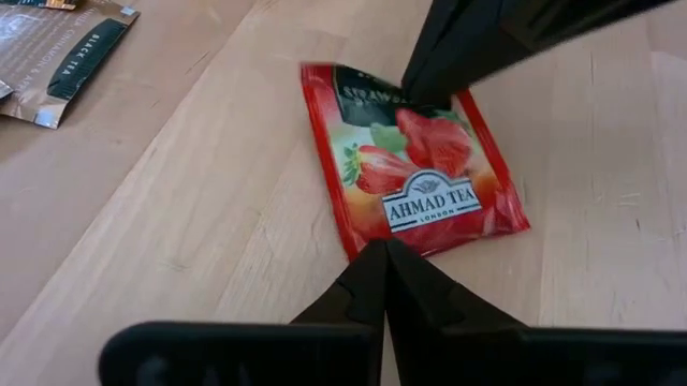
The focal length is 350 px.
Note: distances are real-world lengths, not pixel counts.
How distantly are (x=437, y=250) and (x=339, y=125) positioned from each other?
0.149 ft

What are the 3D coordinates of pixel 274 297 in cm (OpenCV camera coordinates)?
(-1.8, 2.5, 8.7)

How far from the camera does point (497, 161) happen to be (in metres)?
0.10

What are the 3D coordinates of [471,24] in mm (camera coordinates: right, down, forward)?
(34, -46, 93)

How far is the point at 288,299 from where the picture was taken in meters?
0.09

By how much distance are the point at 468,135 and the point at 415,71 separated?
0.03 metres

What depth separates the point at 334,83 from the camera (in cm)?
11.0

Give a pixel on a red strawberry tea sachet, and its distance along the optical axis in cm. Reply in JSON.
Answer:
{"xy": [413, 161], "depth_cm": 10.2}

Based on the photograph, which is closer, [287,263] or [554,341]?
[554,341]

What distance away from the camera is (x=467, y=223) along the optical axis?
9.5cm

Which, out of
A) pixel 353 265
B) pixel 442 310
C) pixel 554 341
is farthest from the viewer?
pixel 353 265

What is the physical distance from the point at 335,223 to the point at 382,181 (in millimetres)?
18

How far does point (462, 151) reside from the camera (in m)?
0.10

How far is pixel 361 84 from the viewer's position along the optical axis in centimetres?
11.1

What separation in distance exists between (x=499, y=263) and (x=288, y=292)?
0.189 ft

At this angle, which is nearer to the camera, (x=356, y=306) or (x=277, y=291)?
(x=356, y=306)

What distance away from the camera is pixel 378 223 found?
0.09 m

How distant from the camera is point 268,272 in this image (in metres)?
0.09
